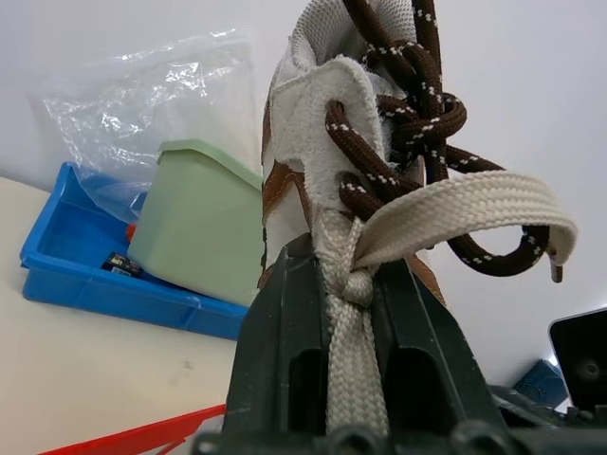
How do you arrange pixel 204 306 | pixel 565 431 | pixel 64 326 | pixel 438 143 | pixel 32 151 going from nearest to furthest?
pixel 565 431
pixel 438 143
pixel 64 326
pixel 204 306
pixel 32 151

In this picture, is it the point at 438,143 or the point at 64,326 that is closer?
the point at 438,143

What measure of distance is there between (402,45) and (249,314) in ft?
0.209

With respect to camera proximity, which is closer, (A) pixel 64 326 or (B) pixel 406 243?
(B) pixel 406 243

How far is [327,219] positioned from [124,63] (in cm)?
51.5

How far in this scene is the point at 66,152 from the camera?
470 mm

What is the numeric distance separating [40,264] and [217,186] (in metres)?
0.181

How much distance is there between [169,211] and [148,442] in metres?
0.225

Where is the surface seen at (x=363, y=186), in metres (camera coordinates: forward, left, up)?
(0.073, -0.012, 0.008)

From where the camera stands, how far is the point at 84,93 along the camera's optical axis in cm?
47.0

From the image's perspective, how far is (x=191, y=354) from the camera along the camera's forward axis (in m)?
0.417

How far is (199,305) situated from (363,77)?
37.9 cm

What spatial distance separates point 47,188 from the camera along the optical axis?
508mm

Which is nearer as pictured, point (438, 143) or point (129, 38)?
point (438, 143)

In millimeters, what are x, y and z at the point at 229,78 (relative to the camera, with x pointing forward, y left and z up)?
(538, 106, 218)

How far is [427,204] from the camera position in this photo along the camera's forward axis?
0.061m

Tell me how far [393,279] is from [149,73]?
1.722 ft

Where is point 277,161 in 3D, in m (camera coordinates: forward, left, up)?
(0.104, 0.007, 0.019)

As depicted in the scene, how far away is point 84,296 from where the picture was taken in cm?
36.8

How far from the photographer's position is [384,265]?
7.0 centimetres

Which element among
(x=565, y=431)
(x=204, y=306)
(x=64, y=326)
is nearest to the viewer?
(x=565, y=431)

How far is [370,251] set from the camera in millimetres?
68

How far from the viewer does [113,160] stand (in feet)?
1.609
